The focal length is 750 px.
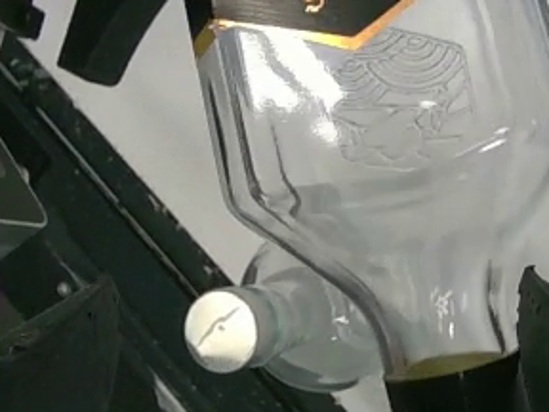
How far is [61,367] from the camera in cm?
12.0

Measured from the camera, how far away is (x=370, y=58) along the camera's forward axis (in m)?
0.133

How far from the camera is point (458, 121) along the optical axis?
133 millimetres

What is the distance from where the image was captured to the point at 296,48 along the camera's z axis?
135 millimetres

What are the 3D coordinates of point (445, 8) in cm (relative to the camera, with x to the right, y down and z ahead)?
(3.1, -3.6, 13.4)

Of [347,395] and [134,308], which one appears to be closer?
[347,395]

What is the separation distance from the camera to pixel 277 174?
0.139 m

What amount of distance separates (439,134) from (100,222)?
511 mm

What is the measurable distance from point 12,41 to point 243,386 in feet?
1.155

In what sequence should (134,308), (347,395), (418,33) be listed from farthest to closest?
(134,308)
(347,395)
(418,33)

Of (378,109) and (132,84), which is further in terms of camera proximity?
(132,84)

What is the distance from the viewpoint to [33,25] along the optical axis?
0.214 meters

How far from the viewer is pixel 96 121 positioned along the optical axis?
620 mm

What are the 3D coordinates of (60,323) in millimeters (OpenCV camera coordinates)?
(-34, 18, 122)

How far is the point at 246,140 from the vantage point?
0.140m

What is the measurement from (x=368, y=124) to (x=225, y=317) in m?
0.174

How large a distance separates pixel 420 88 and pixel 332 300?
242 millimetres

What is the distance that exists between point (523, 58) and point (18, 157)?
57.5 centimetres

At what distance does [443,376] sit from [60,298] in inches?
20.95

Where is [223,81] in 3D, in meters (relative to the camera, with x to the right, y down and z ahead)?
(-0.009, -0.023, 0.140)

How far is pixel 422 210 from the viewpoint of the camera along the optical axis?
5.36 inches

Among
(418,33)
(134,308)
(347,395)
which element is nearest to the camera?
(418,33)

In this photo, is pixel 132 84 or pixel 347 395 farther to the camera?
pixel 132 84
